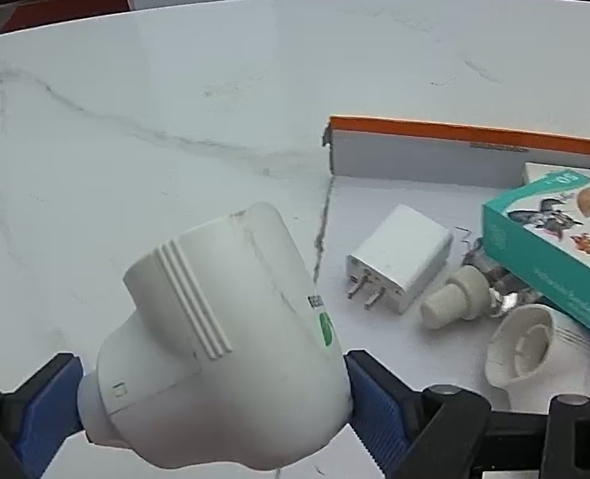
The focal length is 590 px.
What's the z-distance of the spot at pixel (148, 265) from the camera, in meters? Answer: I'd say 0.113 m.
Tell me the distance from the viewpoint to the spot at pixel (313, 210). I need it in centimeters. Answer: I'd say 38.8 cm.
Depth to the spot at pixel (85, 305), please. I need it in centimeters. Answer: Approximately 34.8 cm.
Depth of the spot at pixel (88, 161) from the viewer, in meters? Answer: 0.436 m, roughly.
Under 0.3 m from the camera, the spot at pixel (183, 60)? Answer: No.
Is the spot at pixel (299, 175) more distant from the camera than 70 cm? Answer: No.
